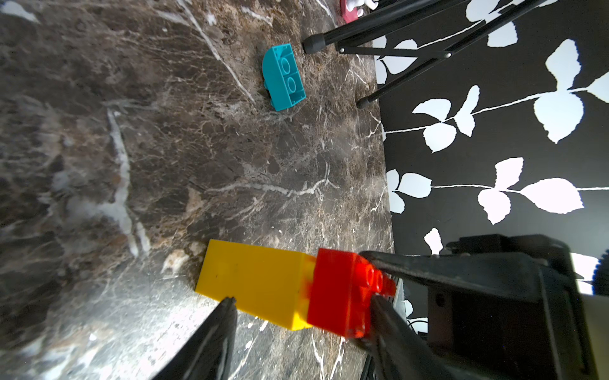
Prompt: Q: lateral offset of the yellow brick located at (x=263, y=276) from the end effector's fingertips. I need it in cm. Use a full sentence.
Response: In the left-right direction, the yellow brick located at (x=263, y=276) is displaced from the claw by 1.9 cm left.

Prompt: What's the z-distance of the yellow brick located at (x=263, y=276) from the camera? I need it in cm. Use a full sentence.
Response: The yellow brick located at (x=263, y=276) has a depth from the camera of 11.1 cm.

